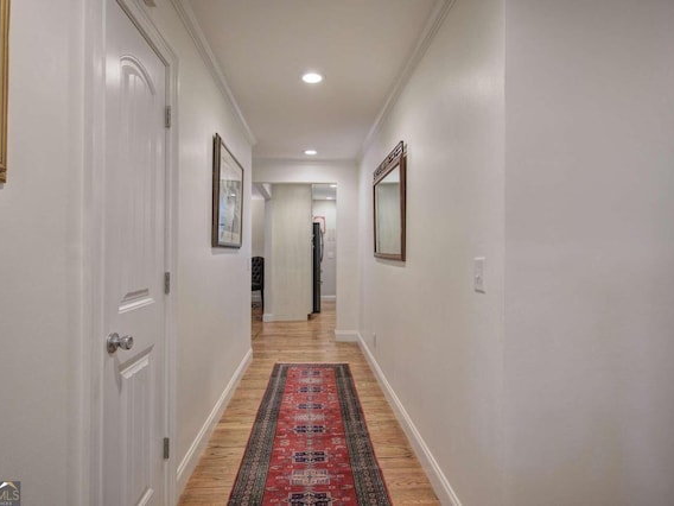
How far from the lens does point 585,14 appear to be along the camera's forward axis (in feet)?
4.32

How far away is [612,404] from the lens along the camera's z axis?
4.34ft

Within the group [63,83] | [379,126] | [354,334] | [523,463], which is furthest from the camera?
[354,334]

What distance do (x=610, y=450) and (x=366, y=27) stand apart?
7.24 feet

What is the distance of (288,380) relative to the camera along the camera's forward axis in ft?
11.4

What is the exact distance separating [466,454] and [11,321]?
1623mm

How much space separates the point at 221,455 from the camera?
2.18m

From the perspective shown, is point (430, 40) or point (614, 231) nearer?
point (614, 231)

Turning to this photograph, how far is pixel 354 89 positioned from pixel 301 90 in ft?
1.31

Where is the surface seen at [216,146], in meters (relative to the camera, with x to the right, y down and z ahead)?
(-0.81, -0.71, 2.44)

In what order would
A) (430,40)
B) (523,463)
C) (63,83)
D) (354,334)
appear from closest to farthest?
(63,83) < (523,463) < (430,40) < (354,334)

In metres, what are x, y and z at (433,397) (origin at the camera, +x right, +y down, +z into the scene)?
(0.51, 0.76, 1.98)

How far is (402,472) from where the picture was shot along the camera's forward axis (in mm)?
2055

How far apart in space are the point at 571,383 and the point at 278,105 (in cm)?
281

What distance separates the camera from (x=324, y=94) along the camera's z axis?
9.55 feet

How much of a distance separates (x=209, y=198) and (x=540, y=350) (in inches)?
77.4

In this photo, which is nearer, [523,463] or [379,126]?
[523,463]

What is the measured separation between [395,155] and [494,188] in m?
1.55

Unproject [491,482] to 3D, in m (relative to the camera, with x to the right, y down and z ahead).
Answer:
(0.56, 0.83, 1.35)

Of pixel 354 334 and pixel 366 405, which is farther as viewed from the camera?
pixel 354 334

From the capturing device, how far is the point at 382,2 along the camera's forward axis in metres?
1.83

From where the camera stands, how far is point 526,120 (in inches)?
50.5

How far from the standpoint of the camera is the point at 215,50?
7.41 ft
